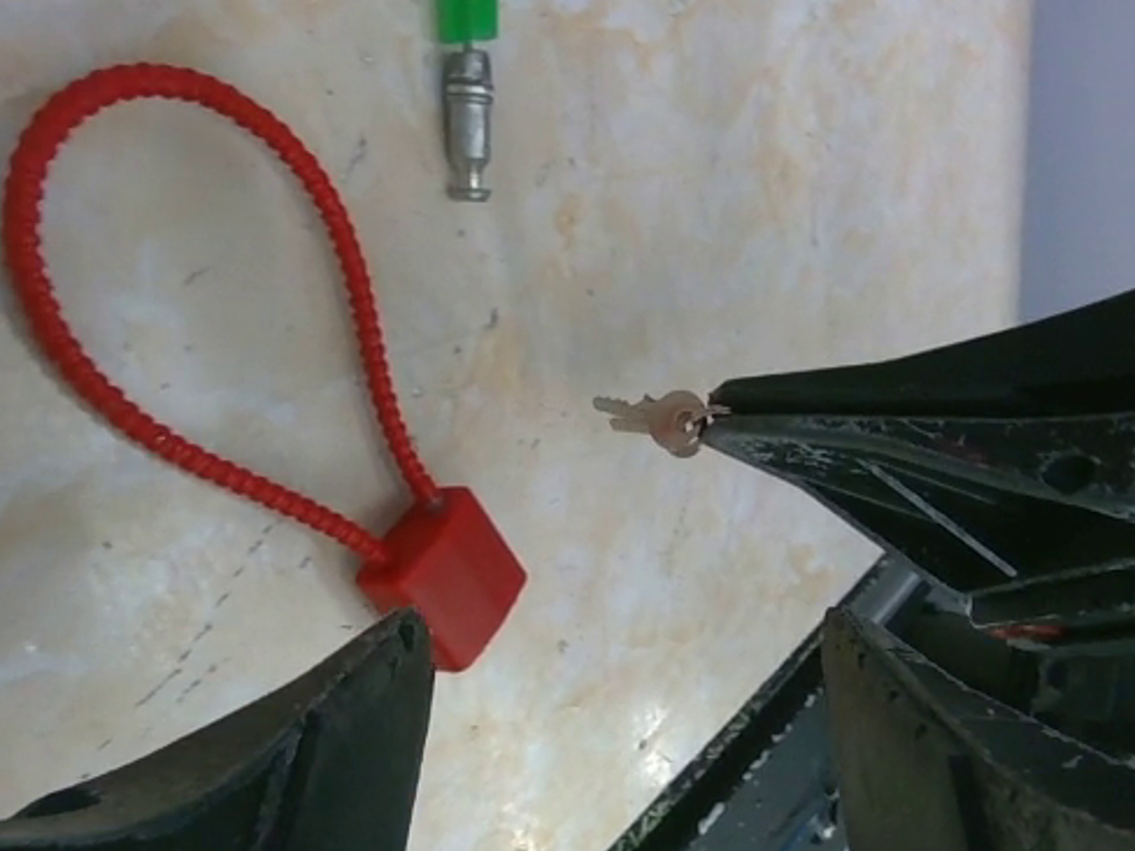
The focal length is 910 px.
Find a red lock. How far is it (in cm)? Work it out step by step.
Pixel: (454, 570)
Endpoints: (397, 524), (501, 624)
Span in pixels = sqrt((501 - 397)**2 + (624 - 524)**2) = 144 px
Real span ~ 3.4 cm
Depth = focal length * real span / span in pixels = 910 * 3.4 / 144 = 21.5 cm
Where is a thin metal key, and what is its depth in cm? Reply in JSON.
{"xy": [670, 419], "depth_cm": 21.8}
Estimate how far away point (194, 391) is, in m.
0.172
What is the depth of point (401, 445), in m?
0.206
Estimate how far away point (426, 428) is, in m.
0.221
